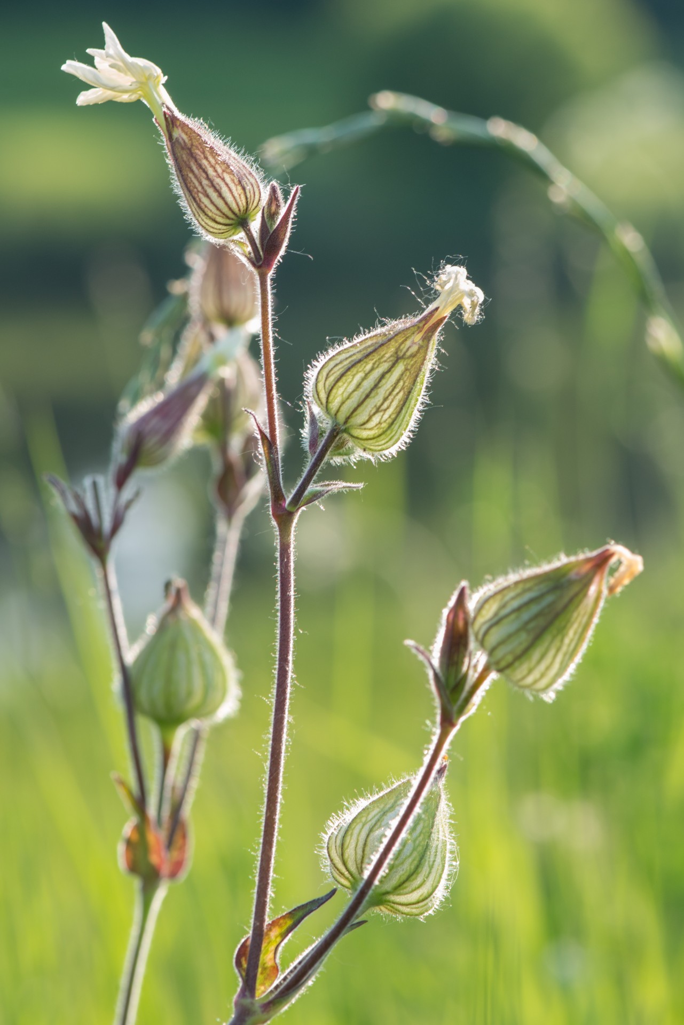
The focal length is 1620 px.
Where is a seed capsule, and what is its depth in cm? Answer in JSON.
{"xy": [387, 373], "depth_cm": 20.7}
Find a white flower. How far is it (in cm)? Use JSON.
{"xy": [121, 78], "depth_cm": 20.5}
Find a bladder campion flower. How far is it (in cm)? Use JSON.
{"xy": [185, 140], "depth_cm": 21.0}
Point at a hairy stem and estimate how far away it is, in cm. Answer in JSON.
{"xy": [275, 746], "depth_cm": 19.7}
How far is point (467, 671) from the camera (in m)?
0.203
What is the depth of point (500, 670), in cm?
20.1
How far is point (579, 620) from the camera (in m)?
0.203
